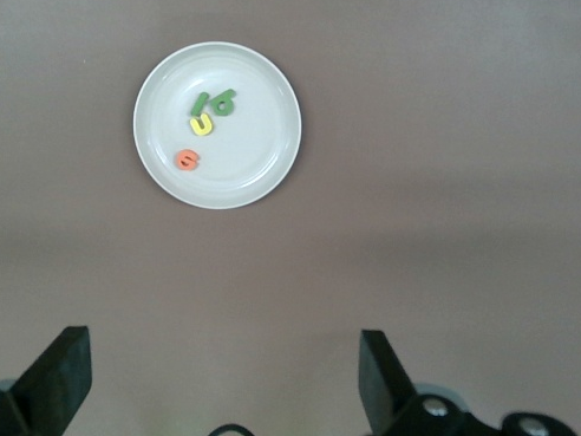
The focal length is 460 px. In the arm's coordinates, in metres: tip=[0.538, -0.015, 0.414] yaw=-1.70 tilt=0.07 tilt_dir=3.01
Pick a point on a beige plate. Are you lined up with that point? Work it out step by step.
Beige plate: pixel (256, 154)
Spot straight below the gripper: (247, 158)
Gap right in the picture ~ 0.012 m
Gap up in the picture ~ 0.006 m
Picture right, in the arm's axes = (cos(yaw), sin(yaw)) = (cos(-1.70), sin(-1.70)) = (-0.129, -0.992)
Picture up, in the arm's axes = (-sin(yaw), cos(yaw)) = (0.992, -0.129)
Move = gap right * picture right + gap up * picture up = 0.012 * (-0.129, -0.992) + 0.006 * (0.992, -0.129) = (0.004, -0.013) m
New position = tip + move = (0.538, -0.015) + (0.004, -0.013) = (0.542, -0.028) m
Distance to move = sqrt(0.004**2 + (-0.013)**2) = 0.014 m
Lined up (within 0.02 m)? 0.014 < 0.02, so yes
